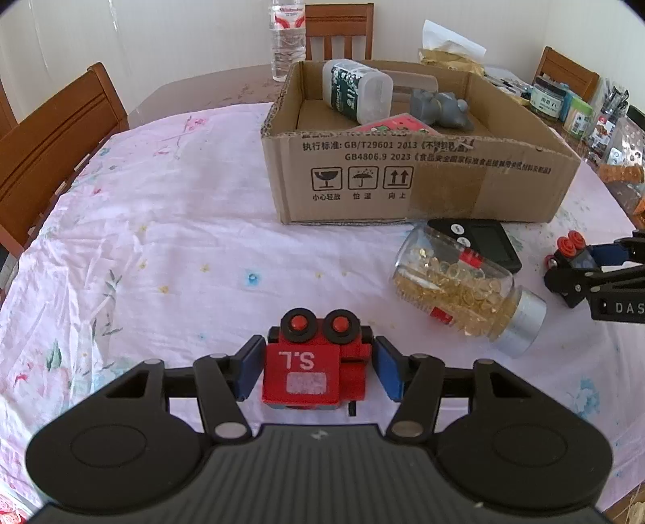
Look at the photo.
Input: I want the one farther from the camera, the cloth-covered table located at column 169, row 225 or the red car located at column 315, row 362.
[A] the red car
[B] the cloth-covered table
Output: [B]
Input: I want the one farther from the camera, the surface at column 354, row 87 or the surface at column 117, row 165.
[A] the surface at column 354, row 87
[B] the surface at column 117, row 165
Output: [B]
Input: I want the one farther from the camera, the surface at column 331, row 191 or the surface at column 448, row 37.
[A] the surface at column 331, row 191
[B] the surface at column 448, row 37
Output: [B]
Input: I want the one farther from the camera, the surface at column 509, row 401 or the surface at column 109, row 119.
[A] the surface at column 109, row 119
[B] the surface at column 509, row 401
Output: [A]
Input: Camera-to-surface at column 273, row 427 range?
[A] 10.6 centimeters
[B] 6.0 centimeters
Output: [B]
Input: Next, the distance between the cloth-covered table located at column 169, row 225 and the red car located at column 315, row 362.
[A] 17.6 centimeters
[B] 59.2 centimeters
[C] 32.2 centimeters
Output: [A]
